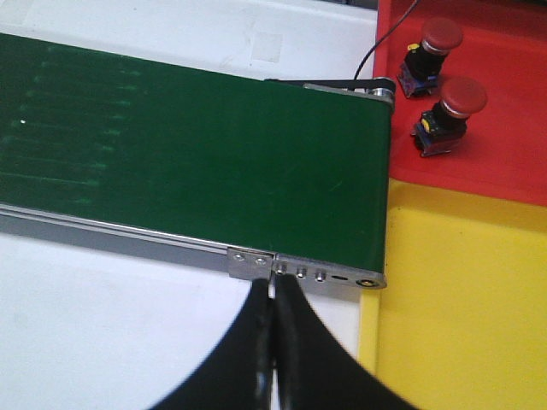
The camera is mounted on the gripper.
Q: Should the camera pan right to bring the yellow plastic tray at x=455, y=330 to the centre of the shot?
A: yes
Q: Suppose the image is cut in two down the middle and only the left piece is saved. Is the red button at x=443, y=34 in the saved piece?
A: no
